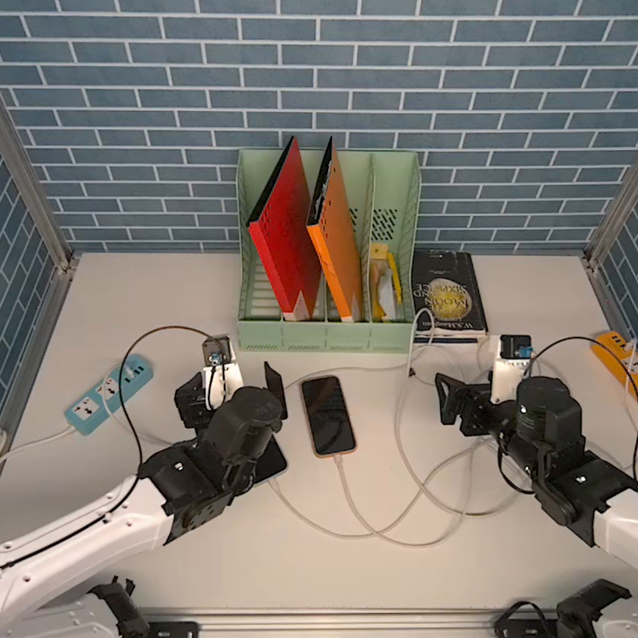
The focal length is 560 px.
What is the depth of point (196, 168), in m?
1.099
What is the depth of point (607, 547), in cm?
57.3
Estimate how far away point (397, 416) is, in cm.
97.1
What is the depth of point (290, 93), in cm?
97.6
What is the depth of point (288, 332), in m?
1.018
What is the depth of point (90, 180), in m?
1.128
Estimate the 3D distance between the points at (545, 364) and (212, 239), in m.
0.735
